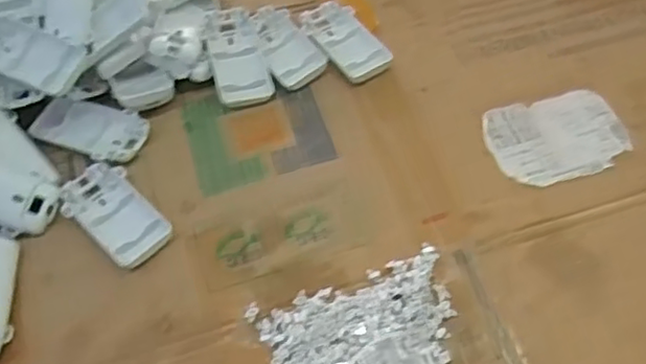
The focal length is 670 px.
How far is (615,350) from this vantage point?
45.3 cm

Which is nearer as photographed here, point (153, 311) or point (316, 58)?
point (153, 311)

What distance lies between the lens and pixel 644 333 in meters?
0.461

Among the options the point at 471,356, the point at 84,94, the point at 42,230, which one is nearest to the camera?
the point at 471,356

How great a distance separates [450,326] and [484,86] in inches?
8.98

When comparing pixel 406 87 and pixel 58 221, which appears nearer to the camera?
pixel 58 221

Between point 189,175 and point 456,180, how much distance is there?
0.214m

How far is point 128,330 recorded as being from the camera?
18.90 inches

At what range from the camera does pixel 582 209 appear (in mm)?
512

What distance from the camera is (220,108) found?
58.0 cm

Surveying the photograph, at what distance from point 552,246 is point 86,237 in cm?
35.1

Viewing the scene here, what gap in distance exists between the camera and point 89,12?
0.575 meters

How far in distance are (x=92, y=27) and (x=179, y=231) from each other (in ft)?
0.622

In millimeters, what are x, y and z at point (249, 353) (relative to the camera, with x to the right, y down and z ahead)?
(-51, 119, 470)

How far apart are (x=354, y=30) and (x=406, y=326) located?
283 millimetres

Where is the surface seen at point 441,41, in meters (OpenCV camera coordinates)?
(0.110, -0.130, 0.618)

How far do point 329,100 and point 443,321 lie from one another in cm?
21.8

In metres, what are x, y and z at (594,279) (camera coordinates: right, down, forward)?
(0.198, 0.071, 0.480)

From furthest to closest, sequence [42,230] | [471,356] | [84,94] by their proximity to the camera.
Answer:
[84,94], [42,230], [471,356]

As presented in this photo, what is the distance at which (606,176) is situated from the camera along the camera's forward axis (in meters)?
0.527

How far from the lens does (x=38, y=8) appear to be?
570 millimetres

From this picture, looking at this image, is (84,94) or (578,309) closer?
(578,309)

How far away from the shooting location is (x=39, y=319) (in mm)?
485
